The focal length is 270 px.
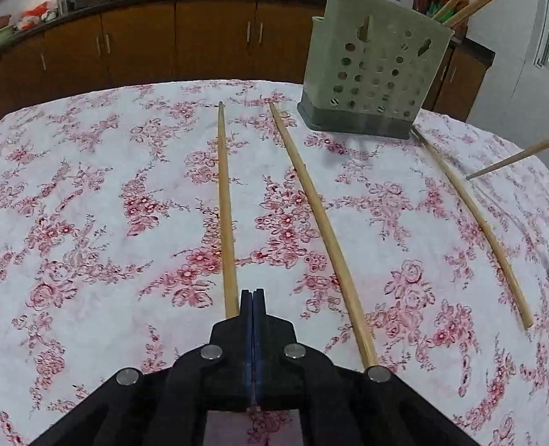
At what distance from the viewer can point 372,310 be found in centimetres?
13.6

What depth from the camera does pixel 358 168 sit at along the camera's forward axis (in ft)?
0.72

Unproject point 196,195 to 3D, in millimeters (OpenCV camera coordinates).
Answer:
(-52, -18, 174)

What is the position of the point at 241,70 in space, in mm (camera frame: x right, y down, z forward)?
(-153, -783, 1217)

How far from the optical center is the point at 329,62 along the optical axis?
20.2 centimetres

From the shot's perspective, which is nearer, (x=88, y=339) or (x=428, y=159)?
(x=88, y=339)

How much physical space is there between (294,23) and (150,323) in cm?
139.4

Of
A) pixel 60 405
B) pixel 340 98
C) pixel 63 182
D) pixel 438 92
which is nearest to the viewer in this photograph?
pixel 60 405

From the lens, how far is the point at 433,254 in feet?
0.56

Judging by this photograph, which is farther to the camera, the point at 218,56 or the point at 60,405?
the point at 218,56

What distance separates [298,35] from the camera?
110.4 cm

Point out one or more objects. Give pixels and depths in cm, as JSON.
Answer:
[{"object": "pale green perforated utensil holder", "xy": [376, 73], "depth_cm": 21.2}]

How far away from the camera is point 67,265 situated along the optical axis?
0.410 feet

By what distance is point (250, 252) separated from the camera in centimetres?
15.1

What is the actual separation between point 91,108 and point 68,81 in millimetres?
1349

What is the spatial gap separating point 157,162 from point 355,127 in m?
0.19

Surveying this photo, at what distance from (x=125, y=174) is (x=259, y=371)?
173 millimetres

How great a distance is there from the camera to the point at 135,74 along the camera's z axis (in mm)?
1115
